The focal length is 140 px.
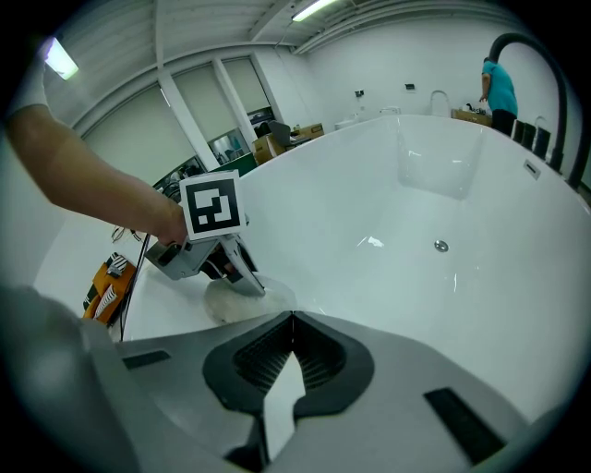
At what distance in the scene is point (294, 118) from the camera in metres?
2.436

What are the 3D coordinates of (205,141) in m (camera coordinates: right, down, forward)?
(-1.451, -1.651, 1.739)

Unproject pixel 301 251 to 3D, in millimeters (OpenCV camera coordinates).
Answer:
(21, 27, 432)

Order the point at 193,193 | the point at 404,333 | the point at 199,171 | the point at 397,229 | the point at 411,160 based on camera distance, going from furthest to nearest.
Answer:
the point at 199,171, the point at 411,160, the point at 397,229, the point at 404,333, the point at 193,193

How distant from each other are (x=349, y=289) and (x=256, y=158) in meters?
2.577

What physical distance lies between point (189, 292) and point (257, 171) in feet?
1.011

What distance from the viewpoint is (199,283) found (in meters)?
0.263

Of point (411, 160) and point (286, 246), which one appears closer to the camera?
point (286, 246)

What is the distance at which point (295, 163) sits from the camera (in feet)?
1.107

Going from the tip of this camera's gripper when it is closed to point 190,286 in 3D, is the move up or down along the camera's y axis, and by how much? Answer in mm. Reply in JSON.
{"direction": "down", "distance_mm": 41}

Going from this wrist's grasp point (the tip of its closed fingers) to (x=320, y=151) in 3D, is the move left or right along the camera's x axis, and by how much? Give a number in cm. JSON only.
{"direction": "right", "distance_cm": 8.6}

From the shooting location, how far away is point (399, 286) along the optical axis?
0.407m

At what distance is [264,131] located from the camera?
2409 millimetres

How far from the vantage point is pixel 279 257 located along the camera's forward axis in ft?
1.279

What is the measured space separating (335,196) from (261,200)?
268 mm

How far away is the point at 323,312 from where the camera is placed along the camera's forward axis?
0.445 metres

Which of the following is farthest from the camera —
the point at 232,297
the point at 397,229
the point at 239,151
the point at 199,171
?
the point at 239,151

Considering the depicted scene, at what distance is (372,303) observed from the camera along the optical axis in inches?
16.07

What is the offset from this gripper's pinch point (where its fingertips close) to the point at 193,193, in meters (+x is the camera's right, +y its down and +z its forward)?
(-0.096, -0.103, 0.012)

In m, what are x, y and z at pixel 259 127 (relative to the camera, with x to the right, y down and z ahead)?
(-0.735, -2.372, 2.338)

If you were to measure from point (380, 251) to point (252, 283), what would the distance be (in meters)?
0.537

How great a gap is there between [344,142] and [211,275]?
22.17 inches

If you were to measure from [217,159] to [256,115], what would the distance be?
4.051 ft

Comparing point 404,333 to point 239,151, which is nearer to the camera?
point 404,333

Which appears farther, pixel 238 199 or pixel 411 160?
pixel 411 160

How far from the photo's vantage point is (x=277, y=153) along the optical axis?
1.961 m

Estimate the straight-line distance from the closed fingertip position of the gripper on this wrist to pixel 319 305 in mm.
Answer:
411
